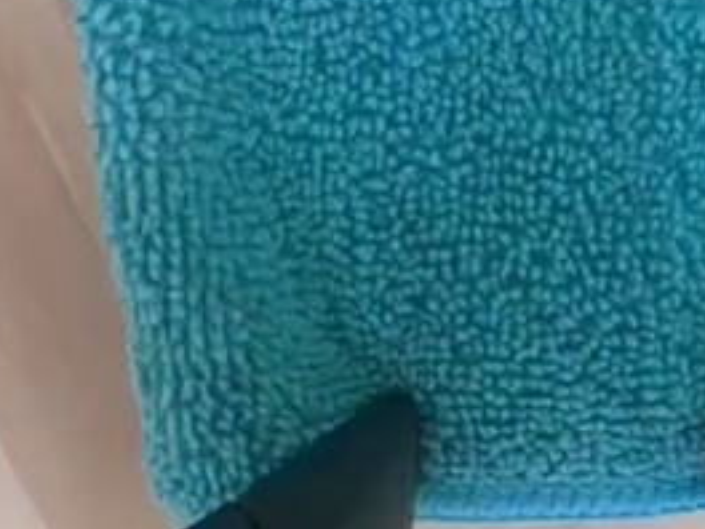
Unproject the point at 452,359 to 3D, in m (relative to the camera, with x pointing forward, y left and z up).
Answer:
(0.105, -0.012, -0.012)

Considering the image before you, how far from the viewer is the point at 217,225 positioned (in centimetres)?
10.5

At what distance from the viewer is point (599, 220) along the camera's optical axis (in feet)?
0.33

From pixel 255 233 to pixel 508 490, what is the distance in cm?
4.4

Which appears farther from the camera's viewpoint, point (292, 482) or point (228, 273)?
point (228, 273)

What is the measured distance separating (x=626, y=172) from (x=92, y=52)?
62 mm

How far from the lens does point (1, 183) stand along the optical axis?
114mm

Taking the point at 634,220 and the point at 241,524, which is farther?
the point at 634,220

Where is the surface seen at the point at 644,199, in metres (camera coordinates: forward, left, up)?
(0.098, -0.034, 0.008)

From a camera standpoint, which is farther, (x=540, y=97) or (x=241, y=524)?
(x=540, y=97)

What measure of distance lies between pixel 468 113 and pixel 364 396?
36 mm

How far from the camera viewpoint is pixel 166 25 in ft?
0.33

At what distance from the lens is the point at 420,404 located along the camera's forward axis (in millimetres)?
107

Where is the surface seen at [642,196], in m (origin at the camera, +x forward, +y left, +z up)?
(0.098, -0.034, 0.008)

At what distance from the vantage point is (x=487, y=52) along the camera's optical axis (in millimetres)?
99

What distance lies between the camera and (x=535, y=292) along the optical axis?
0.335 feet

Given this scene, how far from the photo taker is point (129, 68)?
10.3 centimetres

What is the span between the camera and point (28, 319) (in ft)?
0.38

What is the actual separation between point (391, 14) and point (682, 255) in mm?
44

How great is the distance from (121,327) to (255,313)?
20mm

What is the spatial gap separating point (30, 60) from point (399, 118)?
0.04 m
